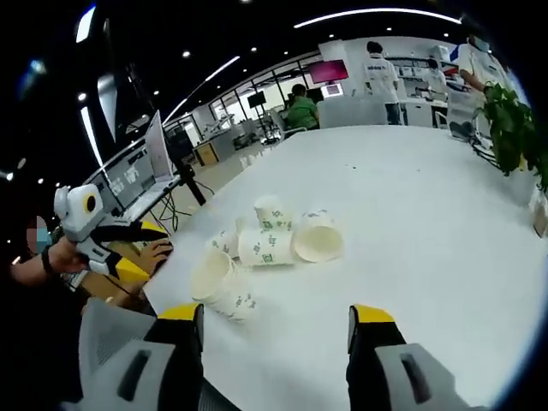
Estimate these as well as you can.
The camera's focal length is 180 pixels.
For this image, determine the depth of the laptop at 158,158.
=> Looks like 53cm.
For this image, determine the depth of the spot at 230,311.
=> Looks like 21cm.
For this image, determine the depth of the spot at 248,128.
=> Looks like 472cm.
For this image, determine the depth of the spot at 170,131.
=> Looks like 447cm.
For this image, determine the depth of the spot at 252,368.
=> Looks like 17cm.
